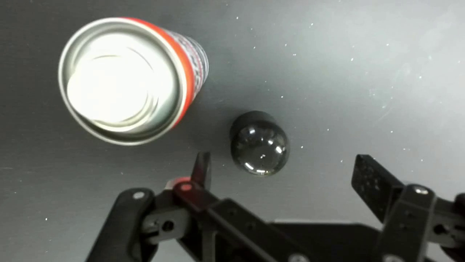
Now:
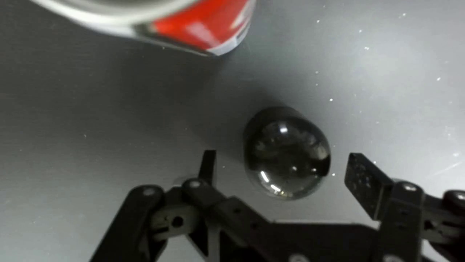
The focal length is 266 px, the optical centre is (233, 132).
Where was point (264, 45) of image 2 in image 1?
[223, 75]
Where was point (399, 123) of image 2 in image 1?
[336, 98]
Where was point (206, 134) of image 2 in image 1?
[204, 147]
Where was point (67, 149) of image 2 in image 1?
[111, 187]
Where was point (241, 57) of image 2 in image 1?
[211, 88]
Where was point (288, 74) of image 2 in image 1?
[247, 89]
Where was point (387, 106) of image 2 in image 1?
[323, 89]
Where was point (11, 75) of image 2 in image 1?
[58, 148]
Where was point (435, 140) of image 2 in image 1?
[367, 102]
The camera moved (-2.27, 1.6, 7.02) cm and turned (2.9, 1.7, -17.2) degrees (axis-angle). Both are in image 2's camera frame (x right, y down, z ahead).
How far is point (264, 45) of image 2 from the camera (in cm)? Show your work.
Same point in image 1: (223, 75)
Lens distortion: small
Corrected for the turn = (223, 75) rotated by (-2.9, -1.7, 17.2) degrees = (231, 87)
Shift in y = 87 - 45 = 42 px
Pixels from centre = 87 - 132 = -45 px
Depth = (focal length × move down - pixels from centre × move ahead) / shift = (266 × 1.6 - (-45) × 7.02) / 42 = (425.6 - (-315.9)) / 42 = 741.5 / 42 = 17.7 cm
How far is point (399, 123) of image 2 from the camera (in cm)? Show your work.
Same point in image 1: (336, 98)
Lens distortion: small
Corrected for the turn = (336, 98) rotated by (-2.9, -1.7, 17.2) degrees = (330, 142)
Shift in x = 330 - 399 = -69 px
Pixels from centre = 330 - 233 = 97 px
Depth = (focal length × move right - pixels from centre × move ahead) / shift = (266 × (-2.27) - 97 × 7.02) / (-69) = (-603.82 - 680.94) / (-69) = -1284.76 / (-69) = 18.6 cm
